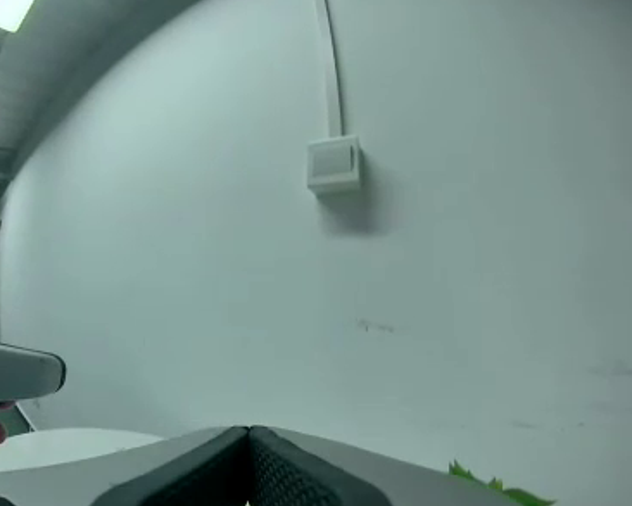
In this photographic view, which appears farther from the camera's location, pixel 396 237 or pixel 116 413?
pixel 116 413

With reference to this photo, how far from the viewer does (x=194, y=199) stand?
55.0 cm

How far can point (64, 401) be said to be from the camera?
0.683 meters

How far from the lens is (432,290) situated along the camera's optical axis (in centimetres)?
39.7

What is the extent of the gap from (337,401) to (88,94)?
1494mm

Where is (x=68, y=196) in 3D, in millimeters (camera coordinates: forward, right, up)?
(786, -986, 292)

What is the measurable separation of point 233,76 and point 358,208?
43.7 cm

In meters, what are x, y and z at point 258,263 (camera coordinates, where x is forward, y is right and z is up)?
(0.485, -0.107, -0.018)

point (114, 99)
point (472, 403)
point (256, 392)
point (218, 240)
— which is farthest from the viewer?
point (114, 99)

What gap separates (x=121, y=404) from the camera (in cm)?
56.0

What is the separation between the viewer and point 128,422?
0.544 m

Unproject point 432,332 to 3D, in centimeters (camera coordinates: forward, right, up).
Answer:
(38.8, 18.2, -11.4)

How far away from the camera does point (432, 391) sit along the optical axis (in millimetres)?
370

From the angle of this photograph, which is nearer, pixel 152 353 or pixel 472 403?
pixel 472 403

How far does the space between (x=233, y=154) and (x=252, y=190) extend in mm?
101

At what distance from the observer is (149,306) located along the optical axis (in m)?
0.562

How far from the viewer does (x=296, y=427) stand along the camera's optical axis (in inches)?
16.37

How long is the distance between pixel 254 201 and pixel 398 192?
0.258 metres

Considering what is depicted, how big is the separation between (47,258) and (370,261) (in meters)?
1.345

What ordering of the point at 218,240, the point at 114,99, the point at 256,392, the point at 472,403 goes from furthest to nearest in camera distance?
the point at 114,99 → the point at 218,240 → the point at 256,392 → the point at 472,403

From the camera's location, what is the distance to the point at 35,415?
2.638ft

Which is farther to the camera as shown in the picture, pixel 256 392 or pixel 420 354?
pixel 256 392

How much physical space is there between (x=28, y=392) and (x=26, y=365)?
19mm
